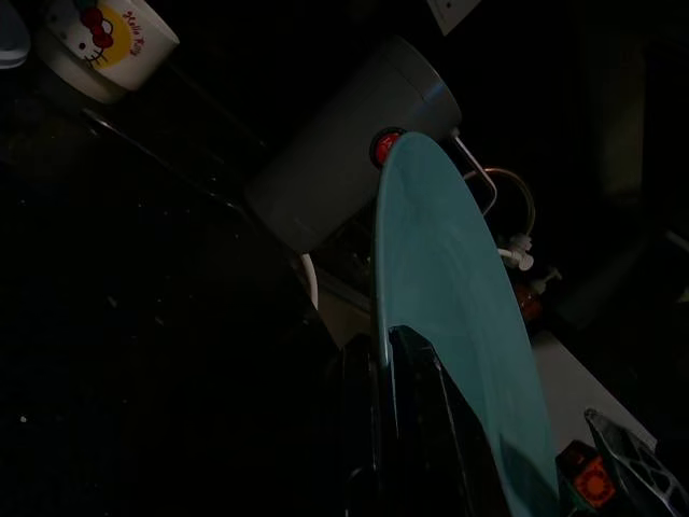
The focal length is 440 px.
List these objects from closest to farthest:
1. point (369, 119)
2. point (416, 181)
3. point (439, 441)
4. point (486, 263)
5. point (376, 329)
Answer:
1. point (439, 441)
2. point (376, 329)
3. point (416, 181)
4. point (486, 263)
5. point (369, 119)

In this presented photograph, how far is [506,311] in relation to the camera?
24.3cm

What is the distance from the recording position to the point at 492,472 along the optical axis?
0.222ft

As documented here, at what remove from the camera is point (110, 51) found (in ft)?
1.003

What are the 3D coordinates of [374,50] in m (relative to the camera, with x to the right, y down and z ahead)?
(0.029, -0.211, 0.439)

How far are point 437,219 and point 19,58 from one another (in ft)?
0.883

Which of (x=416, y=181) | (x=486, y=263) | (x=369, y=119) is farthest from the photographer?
(x=369, y=119)

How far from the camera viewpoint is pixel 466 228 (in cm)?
22.2

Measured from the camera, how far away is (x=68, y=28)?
29.2 cm

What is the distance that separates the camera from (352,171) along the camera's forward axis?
451mm

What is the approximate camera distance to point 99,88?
0.327 m

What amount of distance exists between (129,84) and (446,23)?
359 mm

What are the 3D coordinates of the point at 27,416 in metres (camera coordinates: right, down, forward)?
(-0.103, 0.051, 0.139)

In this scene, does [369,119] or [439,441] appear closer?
[439,441]

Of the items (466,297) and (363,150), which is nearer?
(466,297)

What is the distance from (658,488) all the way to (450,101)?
359 mm

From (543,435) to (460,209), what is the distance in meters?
0.130

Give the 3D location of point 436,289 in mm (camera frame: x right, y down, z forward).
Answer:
(42, 14, 199)

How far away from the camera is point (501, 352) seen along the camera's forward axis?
0.751ft

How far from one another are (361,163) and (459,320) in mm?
273

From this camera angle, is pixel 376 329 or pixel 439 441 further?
pixel 376 329

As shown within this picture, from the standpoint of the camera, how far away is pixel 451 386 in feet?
0.263

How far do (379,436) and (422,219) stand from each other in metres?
0.133
